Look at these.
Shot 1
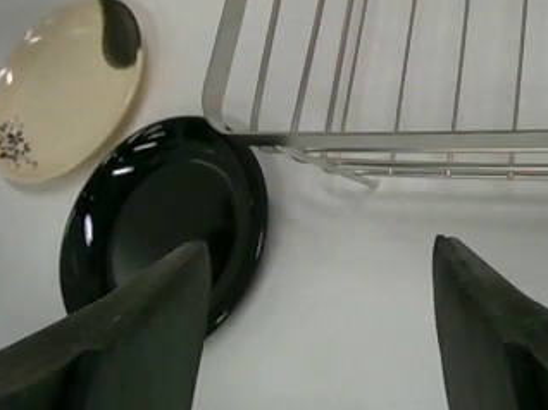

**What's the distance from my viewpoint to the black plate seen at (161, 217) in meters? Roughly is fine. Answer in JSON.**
{"result_m": 0.42}

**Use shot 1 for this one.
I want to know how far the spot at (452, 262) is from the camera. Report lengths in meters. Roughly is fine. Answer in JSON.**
{"result_m": 0.13}

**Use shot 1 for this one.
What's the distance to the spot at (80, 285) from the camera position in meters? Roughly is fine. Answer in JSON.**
{"result_m": 0.43}

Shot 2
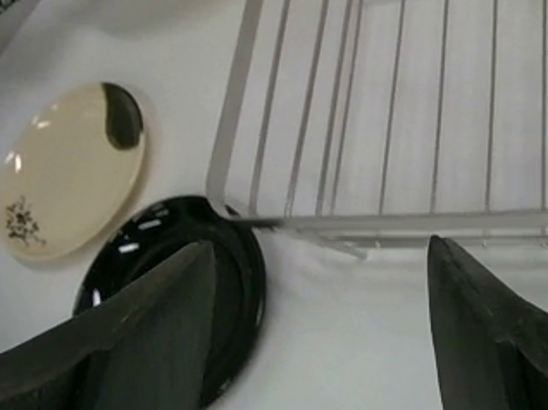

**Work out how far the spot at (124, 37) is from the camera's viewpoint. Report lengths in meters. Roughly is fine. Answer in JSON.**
{"result_m": 0.60}

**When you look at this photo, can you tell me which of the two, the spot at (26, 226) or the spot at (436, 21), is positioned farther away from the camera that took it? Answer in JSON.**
{"result": "spot at (26, 226)"}

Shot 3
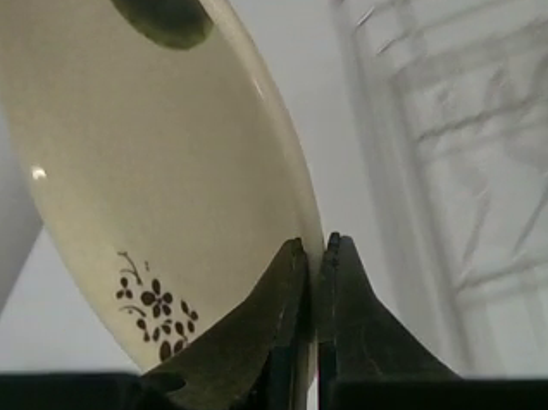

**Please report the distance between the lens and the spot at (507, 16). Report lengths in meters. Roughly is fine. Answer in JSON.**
{"result_m": 0.50}

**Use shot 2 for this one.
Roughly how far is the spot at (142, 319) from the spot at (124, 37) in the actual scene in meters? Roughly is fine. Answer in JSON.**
{"result_m": 0.53}

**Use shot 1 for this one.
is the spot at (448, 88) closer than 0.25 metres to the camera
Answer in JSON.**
{"result": false}

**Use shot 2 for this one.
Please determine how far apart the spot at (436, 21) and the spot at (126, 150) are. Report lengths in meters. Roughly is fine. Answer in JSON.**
{"result_m": 0.25}

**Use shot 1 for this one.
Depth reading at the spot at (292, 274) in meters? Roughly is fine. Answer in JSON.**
{"result_m": 0.38}

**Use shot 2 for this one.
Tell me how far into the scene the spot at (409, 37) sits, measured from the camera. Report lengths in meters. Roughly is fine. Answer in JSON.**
{"result_m": 0.45}

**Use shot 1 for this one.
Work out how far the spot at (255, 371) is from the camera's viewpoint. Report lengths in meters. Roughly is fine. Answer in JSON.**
{"result_m": 0.37}

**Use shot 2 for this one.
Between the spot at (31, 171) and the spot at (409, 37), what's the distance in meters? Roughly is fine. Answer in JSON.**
{"result_m": 0.32}

